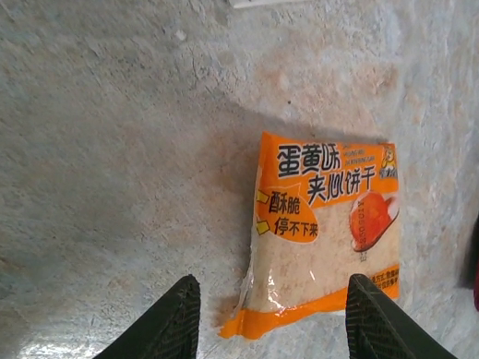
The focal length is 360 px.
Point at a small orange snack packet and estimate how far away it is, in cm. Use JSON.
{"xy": [325, 233], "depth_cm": 14.5}
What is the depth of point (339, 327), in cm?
17.9
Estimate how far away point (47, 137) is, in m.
0.092
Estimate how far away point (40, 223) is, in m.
0.093
